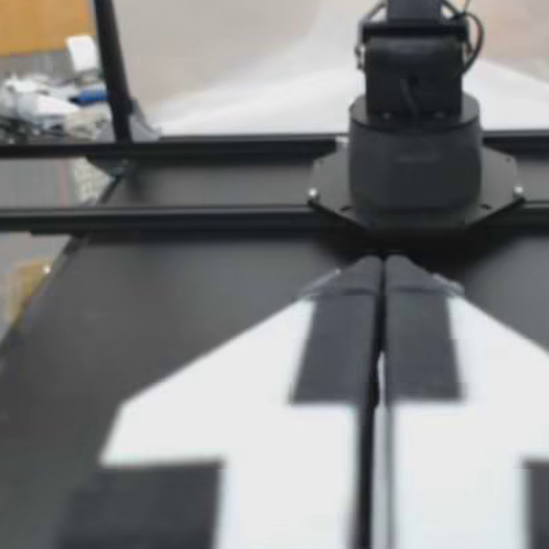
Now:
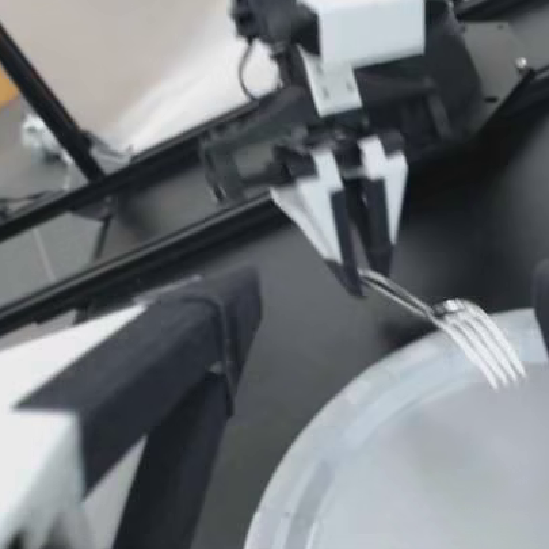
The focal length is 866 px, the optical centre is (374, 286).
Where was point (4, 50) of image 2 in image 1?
[102, 5]
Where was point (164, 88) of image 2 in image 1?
[210, 94]
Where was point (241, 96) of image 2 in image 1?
[272, 128]
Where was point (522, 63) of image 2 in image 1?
[518, 190]
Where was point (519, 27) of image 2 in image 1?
[522, 166]
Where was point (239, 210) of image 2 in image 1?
[247, 211]
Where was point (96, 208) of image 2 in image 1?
[112, 164]
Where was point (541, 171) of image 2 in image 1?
[506, 273]
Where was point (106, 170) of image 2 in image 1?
[134, 137]
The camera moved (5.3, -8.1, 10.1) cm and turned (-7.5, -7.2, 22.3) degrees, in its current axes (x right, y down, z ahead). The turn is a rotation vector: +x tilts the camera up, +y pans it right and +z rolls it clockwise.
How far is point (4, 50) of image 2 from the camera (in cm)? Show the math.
In image 1: (102, 5)
Lens distortion: small
Without the rotation = (102, 5) rotated by (7.5, 7.2, -22.3) degrees = (99, -3)
Disparity in x = 99 - 4 = 95 px
Pixels from centre = 99 - 374 = -275 px
Depth = (focal length * move right - pixels from centre * move ahead) / disparity = (866 * 5.3 - (-275) * 10.1) / 95 = (4589.8 - (-2777.5)) / 95 = 7367.3 / 95 = 77.6 cm
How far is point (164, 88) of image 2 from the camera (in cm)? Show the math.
In image 1: (210, 94)
Lens distortion: small
Without the rotation = (210, 94) rotated by (7.5, 7.2, -22.3) degrees = (232, 37)
Disparity in x = 232 - 164 = 68 px
Pixels from centre = 232 - 374 = -142 px
Depth = (focal length * move right - pixels from centre * move ahead) / disparity = (866 * 5.3 - (-142) * 10.1) / 68 = (4589.8 - (-1434.2)) / 68 = 6024 / 68 = 88.6 cm
